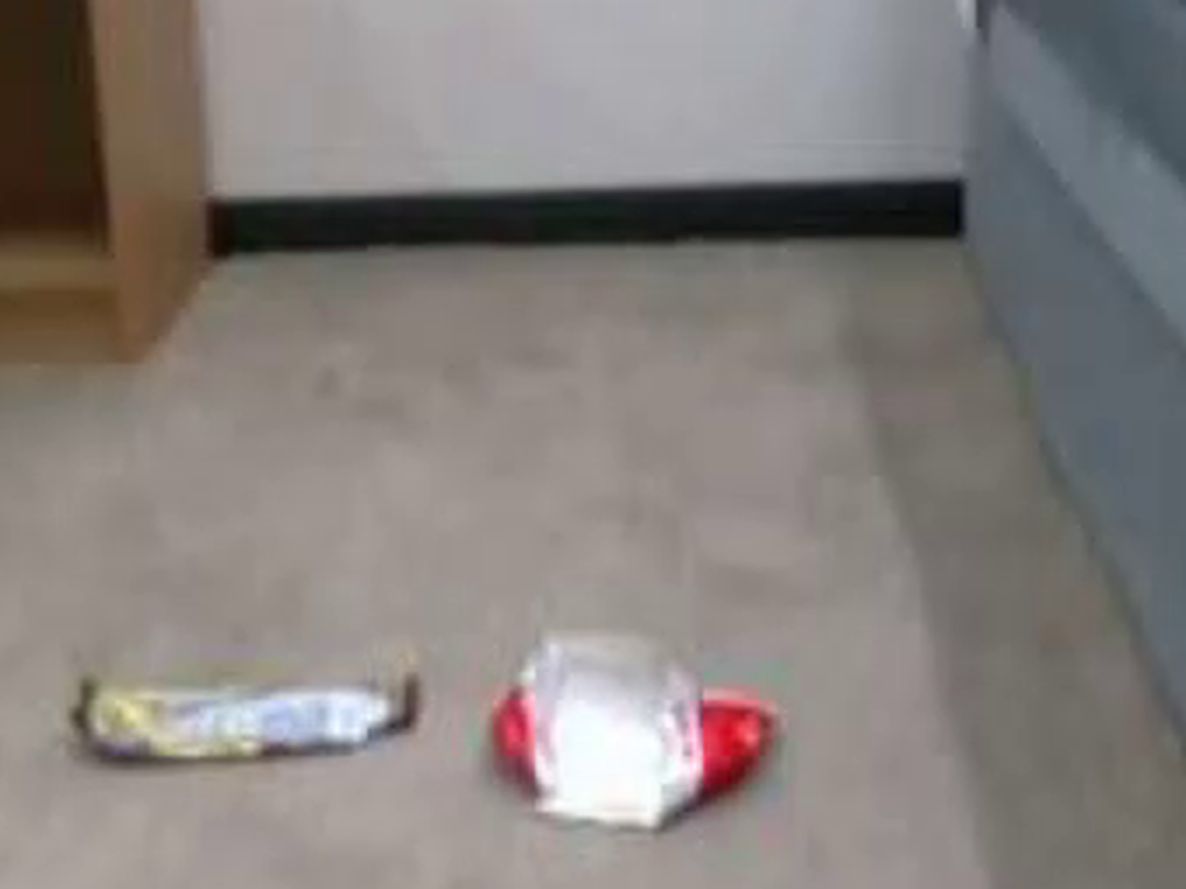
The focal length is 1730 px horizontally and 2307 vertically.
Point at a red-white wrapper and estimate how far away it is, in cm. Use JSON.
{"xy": [627, 729], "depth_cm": 93.9}
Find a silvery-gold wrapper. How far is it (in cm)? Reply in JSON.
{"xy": [243, 719], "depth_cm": 101.8}
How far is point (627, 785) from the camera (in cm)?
93.2
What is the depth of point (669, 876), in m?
0.88
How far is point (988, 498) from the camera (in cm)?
125.1
